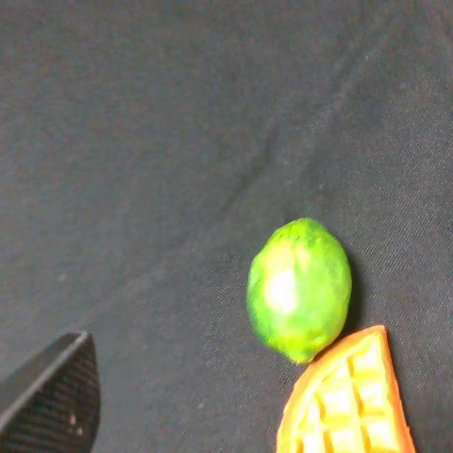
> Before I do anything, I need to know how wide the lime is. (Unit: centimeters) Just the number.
6.8
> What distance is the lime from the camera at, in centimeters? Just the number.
33.5
